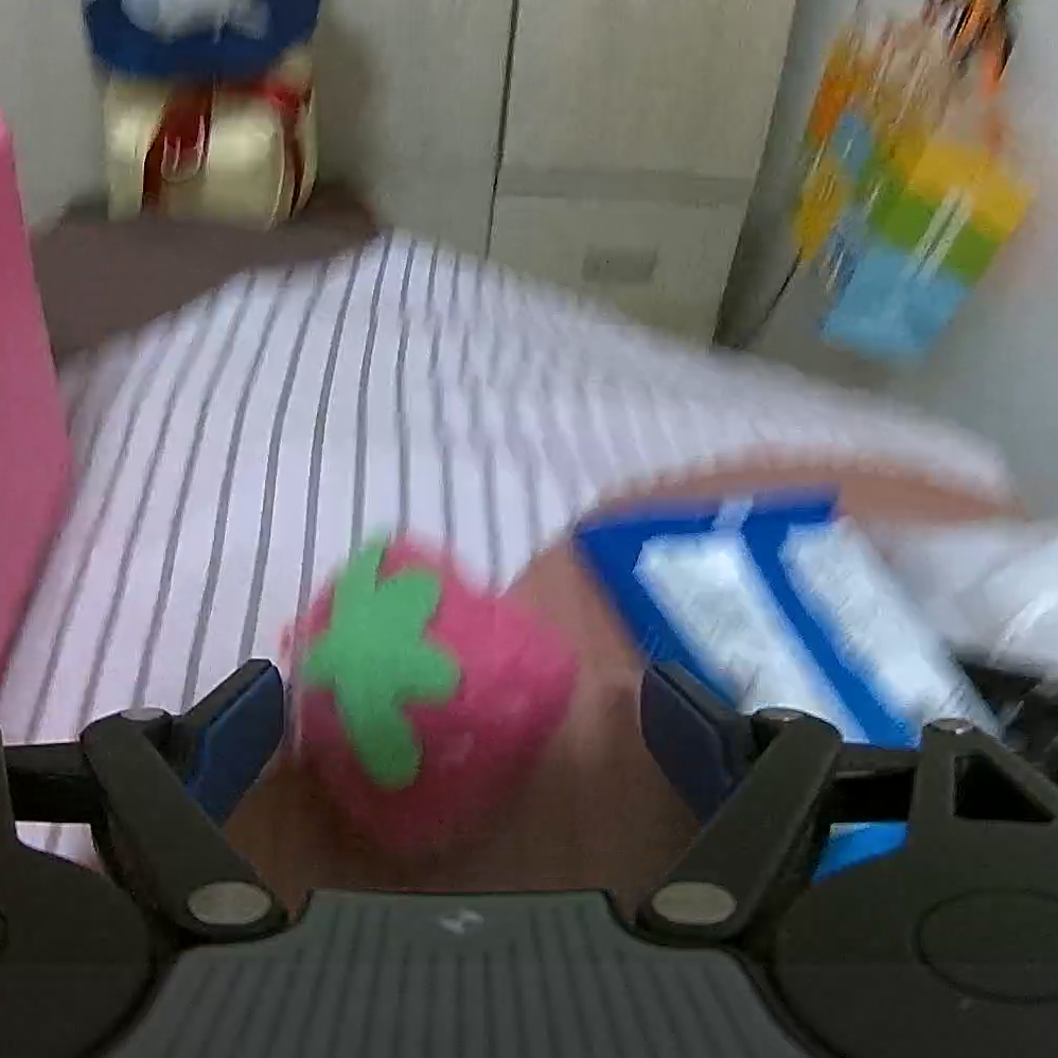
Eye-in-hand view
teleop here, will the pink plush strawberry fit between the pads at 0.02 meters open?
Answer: No.
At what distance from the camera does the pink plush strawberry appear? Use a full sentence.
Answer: Seen from the camera, the pink plush strawberry lies at a depth of 0.143 meters.
